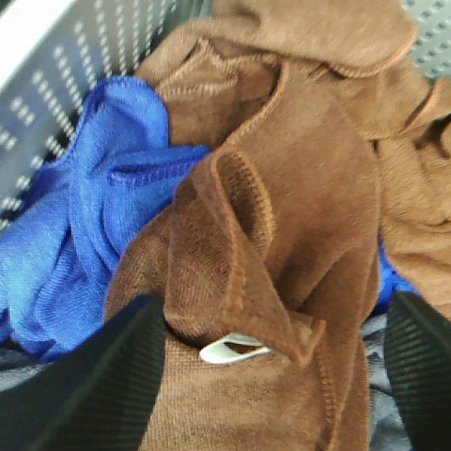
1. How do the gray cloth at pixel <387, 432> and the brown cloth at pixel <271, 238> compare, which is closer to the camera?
the brown cloth
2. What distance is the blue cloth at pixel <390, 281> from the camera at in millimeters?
271 millimetres
